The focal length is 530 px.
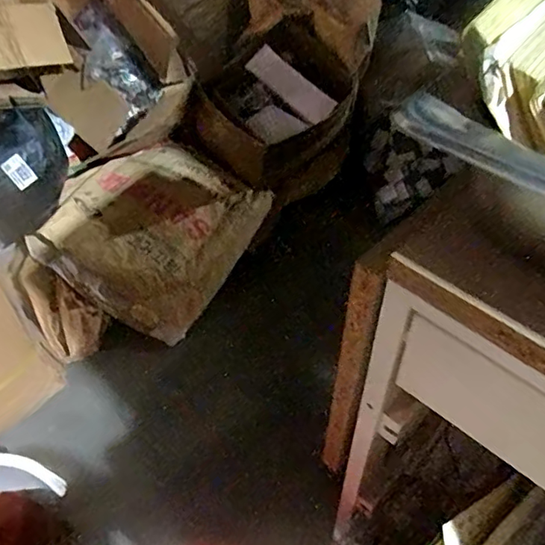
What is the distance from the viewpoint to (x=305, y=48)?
123.4 cm

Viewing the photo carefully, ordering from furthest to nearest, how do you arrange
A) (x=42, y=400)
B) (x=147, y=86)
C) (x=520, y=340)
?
(x=147, y=86), (x=42, y=400), (x=520, y=340)

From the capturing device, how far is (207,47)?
4.133ft

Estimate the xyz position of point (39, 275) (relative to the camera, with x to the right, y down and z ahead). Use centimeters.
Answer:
(-46.2, 0.7, 104.2)

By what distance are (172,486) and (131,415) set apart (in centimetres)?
16.2

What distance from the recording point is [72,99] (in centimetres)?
113.4

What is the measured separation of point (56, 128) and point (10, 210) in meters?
0.266

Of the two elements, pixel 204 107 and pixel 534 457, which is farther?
pixel 204 107

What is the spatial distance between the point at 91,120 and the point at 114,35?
18.3cm

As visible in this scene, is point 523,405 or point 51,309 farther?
point 51,309

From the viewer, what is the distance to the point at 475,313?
0.753 ft

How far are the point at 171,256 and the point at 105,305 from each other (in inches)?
6.58

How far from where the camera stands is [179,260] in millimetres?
1118

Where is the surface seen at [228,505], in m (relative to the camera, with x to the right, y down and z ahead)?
(-0.085, 0.452, 1.020)

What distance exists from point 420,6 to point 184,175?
0.657 m

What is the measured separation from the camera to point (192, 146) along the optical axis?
128.9cm

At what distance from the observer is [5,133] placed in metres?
0.944

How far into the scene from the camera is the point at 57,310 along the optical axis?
102.6 centimetres

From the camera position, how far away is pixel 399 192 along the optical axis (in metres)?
1.216

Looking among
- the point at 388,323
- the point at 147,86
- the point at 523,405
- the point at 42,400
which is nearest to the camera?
the point at 523,405

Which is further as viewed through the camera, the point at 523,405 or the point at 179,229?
the point at 179,229

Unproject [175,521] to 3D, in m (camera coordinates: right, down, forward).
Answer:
(-0.182, 0.465, 0.982)

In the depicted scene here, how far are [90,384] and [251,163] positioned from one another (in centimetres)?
60.5
